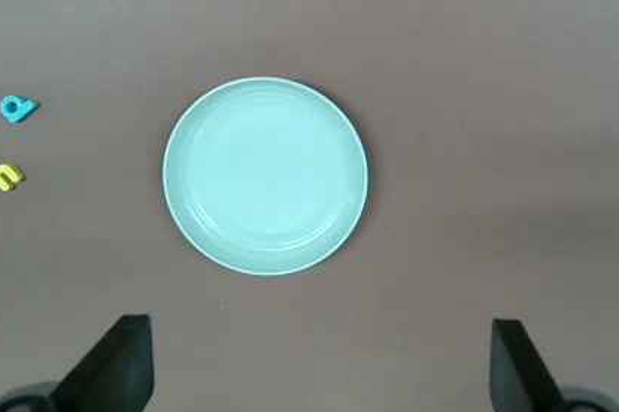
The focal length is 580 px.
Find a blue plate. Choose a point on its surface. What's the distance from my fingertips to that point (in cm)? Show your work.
Where the fingertips would meet: pixel (326, 332), depth: about 16.4 cm
Blue plate: pixel (266, 164), depth: about 58.0 cm
Ahead = object depth - fingertip depth = 58.0 - 16.4 = 41.6 cm
Right of the fingertips: about -8.8 cm
Down from the fingertips: about -1.7 cm
Distance = sqrt(ahead^2 + right^2 + down^2) = sqrt(41.6^2 + (-8.8)^2 + (-1.7)^2) = 42.6 cm
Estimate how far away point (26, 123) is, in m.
0.578
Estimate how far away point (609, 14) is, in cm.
56.1
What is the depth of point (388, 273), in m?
0.603
